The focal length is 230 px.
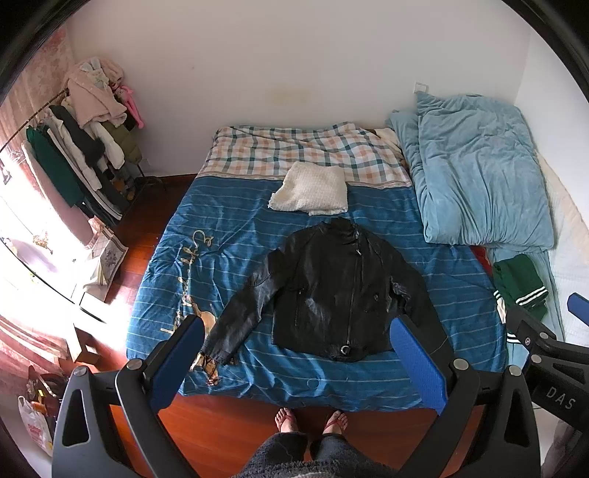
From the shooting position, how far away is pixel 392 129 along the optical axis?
1.193 meters

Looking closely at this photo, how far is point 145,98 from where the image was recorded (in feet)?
3.614

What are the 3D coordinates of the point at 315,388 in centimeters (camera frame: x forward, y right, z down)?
(55.8, 5.1, 41.5)

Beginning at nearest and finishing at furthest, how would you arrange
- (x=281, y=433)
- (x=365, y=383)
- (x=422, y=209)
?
(x=365, y=383) < (x=281, y=433) < (x=422, y=209)

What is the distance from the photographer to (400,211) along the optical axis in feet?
3.077

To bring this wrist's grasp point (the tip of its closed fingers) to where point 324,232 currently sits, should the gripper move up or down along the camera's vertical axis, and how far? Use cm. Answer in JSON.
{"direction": "up", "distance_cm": 8.6}

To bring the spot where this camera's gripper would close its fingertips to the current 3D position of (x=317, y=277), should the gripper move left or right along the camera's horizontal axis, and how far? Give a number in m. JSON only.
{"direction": "right", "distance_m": 0.068}

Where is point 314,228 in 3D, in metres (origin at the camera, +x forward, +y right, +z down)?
(0.867, 0.065, -0.069)

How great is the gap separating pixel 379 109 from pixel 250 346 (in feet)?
4.743

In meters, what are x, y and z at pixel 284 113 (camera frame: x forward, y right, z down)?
(1.263, -0.088, -0.853)

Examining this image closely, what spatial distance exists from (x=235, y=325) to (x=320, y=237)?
1.445 ft

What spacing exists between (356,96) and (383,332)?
1283mm

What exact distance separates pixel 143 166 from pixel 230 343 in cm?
187.3

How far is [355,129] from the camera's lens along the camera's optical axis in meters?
1.232

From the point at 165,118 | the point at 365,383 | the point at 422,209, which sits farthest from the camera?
the point at 165,118

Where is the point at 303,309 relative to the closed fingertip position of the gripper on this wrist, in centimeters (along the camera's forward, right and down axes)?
(57.7, 2.0, 17.1)

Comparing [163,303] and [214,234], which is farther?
[214,234]

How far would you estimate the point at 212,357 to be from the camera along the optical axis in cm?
60.0

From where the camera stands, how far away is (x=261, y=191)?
0.996 meters

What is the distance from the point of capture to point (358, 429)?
0.794 m

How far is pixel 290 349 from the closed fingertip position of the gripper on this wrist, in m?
0.563

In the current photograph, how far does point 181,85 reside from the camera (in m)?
1.065

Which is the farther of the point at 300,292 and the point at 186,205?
the point at 186,205

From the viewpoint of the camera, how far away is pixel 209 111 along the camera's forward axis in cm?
124.7

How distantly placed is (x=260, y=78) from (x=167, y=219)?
120.2cm

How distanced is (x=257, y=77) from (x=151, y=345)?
1.459 m

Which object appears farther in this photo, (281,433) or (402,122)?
(402,122)
